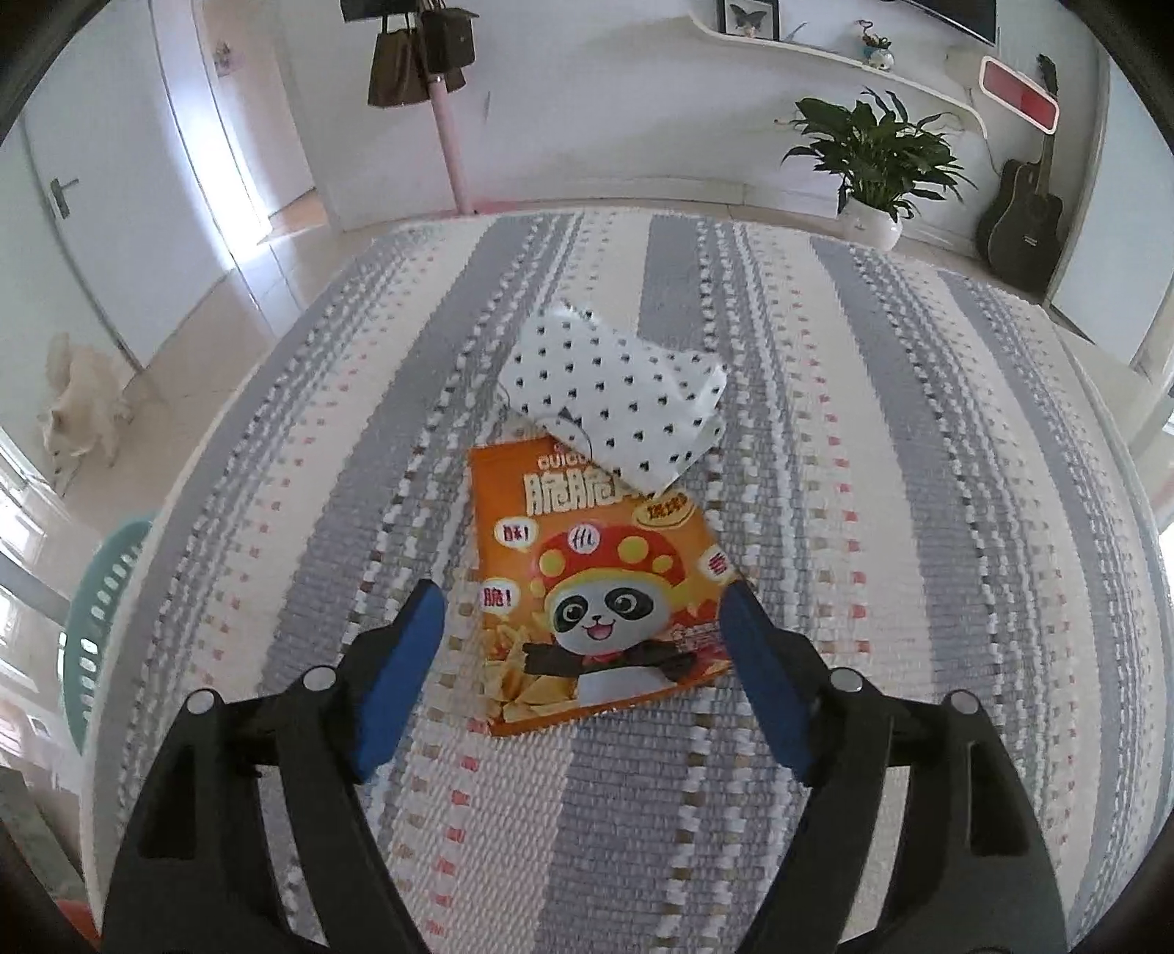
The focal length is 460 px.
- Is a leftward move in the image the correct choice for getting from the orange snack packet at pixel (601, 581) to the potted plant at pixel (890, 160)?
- No.
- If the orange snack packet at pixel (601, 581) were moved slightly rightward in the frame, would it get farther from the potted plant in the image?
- No.
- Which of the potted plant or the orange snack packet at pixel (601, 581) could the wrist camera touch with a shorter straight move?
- The orange snack packet.
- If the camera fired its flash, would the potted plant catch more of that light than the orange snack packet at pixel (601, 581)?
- No.
